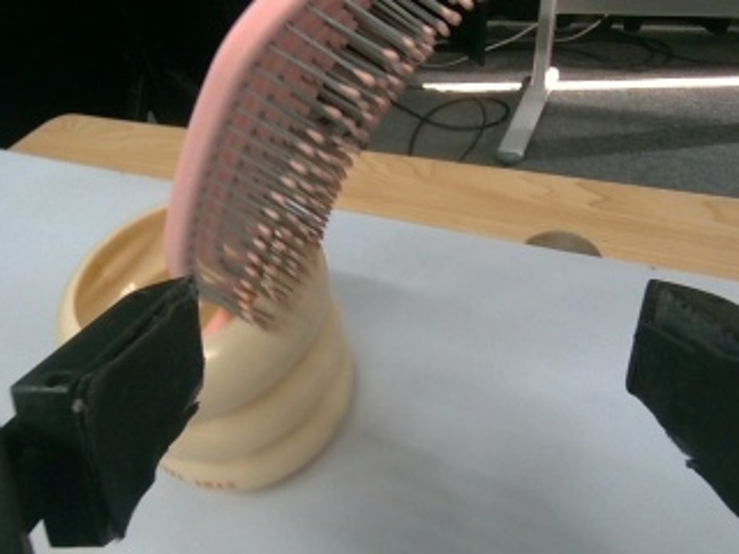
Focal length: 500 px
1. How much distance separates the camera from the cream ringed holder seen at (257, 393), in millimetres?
approximately 176 millimetres
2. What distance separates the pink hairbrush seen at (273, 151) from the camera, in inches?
approximately 4.7 inches
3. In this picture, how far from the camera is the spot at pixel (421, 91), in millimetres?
approximately 1688 millimetres
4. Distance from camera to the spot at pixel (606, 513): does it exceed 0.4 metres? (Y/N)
N
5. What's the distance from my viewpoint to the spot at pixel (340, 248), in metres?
approximately 0.322 metres
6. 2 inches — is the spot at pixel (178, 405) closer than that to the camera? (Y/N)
N
